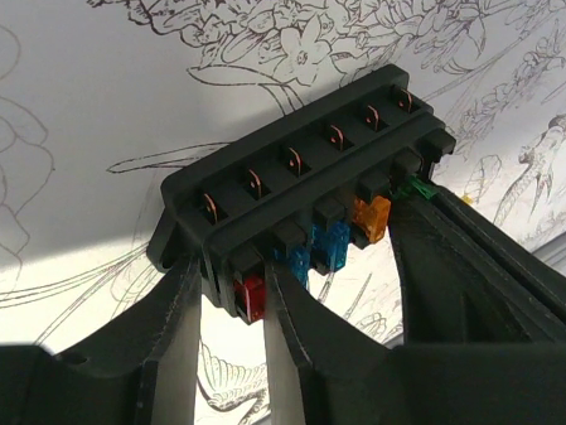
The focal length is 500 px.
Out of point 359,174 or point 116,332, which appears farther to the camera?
point 359,174

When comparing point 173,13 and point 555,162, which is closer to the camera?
point 173,13

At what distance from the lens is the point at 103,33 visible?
4.01 inches

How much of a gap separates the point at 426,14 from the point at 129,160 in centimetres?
11.3

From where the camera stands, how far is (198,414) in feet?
0.830

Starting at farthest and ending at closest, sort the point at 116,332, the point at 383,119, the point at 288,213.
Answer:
1. the point at 383,119
2. the point at 288,213
3. the point at 116,332

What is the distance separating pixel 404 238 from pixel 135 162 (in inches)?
3.48

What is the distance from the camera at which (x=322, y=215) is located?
145 millimetres

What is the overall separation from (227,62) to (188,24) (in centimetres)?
1.7

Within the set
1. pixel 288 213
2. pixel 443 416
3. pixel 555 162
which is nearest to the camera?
pixel 443 416

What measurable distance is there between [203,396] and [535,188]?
294 mm

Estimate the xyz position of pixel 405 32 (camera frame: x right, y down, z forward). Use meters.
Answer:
(0.041, -0.061, 0.170)

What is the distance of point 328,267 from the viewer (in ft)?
0.519

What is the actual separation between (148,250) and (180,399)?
72 millimetres

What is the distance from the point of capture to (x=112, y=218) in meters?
0.135

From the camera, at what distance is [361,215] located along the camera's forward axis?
0.161 metres

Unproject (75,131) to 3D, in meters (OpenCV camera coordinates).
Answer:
(-0.049, -0.019, 0.111)

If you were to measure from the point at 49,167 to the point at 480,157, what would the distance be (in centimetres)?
23.7

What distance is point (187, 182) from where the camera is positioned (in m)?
0.139

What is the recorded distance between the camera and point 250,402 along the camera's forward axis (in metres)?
0.289

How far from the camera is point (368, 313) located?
1.066ft

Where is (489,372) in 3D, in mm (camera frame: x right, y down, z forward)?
(14, 11, 35)

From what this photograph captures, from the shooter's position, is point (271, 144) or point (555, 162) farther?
point (555, 162)
